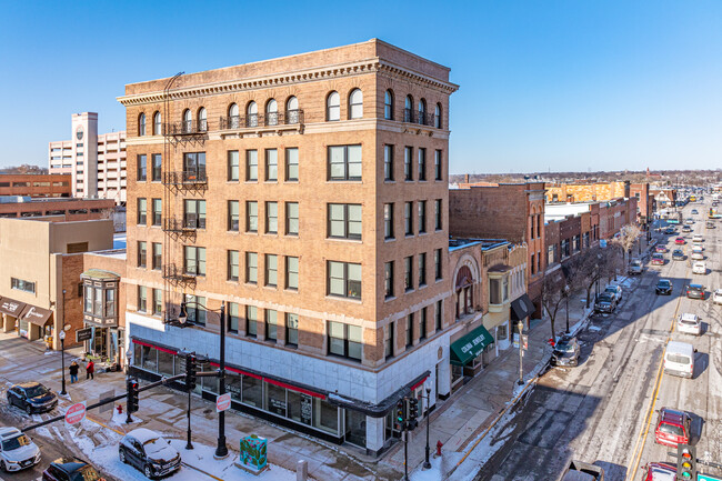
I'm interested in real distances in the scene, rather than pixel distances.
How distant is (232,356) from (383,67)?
19699 millimetres

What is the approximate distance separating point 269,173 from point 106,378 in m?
20.6

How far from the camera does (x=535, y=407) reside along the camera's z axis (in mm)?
30625

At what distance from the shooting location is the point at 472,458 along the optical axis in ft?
81.3

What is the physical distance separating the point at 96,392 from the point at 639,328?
4742cm

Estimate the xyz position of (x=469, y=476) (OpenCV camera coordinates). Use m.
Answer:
(5.14, 11.18, 23.09)

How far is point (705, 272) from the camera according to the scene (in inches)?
2938

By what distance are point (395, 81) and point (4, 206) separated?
79.4 m

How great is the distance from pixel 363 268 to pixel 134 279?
20039 mm

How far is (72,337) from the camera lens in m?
42.7

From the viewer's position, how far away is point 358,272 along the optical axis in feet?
85.1

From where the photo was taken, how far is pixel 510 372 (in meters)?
36.4

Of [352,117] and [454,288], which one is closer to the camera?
[352,117]

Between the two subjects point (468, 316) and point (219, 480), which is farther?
point (468, 316)

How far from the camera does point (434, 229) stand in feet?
99.7

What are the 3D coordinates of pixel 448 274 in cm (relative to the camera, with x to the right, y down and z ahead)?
(574, 227, 3200)

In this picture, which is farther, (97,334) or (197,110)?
(97,334)

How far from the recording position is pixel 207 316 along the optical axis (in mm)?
32312

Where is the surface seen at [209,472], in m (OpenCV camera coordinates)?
(-7.30, 11.17, 23.41)

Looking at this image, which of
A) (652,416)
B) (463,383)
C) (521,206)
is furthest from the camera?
(521,206)

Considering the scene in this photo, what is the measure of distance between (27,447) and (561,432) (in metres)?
27.9

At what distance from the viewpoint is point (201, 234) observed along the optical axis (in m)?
32.2

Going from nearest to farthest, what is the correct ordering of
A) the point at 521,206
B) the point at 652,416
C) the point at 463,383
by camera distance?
1. the point at 652,416
2. the point at 463,383
3. the point at 521,206
